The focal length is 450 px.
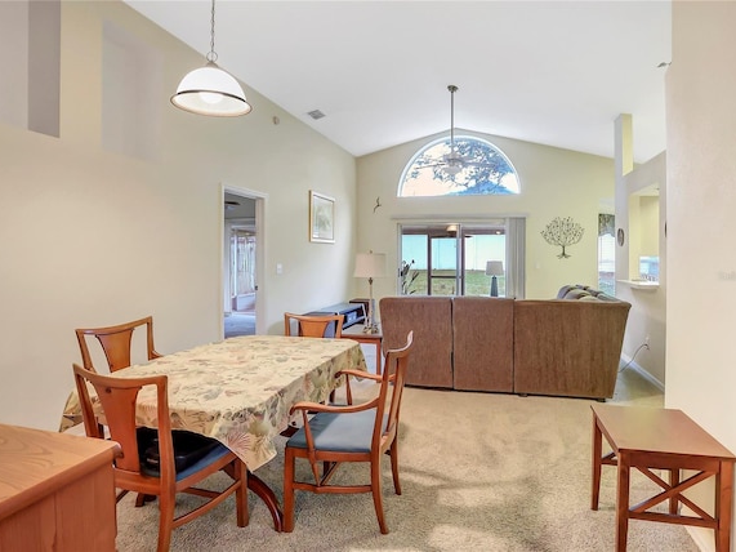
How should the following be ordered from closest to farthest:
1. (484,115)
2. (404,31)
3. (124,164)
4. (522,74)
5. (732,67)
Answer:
(732,67) < (124,164) < (404,31) < (522,74) < (484,115)

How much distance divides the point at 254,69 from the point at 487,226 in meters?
5.11

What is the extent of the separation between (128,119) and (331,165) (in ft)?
12.9

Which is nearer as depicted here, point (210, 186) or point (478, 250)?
point (210, 186)

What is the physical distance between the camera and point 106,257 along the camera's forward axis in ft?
10.3

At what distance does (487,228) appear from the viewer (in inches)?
323

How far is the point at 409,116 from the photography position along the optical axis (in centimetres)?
660

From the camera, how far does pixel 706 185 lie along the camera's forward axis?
1.87m

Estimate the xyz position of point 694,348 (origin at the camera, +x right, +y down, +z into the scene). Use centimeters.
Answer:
(140, 31, 199)

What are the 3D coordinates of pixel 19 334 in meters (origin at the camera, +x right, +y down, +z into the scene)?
(-2.05, 0.35, 2.58)

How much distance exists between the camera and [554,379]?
3926mm

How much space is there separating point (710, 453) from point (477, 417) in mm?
1898

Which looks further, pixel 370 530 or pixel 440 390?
pixel 440 390

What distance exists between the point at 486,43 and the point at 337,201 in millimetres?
3890

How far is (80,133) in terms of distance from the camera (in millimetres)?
2913

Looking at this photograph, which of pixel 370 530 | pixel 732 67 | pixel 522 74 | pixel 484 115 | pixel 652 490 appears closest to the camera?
pixel 732 67

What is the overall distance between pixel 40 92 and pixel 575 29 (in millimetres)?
3871

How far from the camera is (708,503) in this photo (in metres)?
1.90

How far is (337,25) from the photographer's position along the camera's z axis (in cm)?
380

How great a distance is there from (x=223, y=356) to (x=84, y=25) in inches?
94.9

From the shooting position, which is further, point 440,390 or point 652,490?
point 440,390

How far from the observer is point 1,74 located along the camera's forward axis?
270 centimetres

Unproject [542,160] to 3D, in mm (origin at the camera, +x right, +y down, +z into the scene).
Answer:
(2978, -1979, 7832)
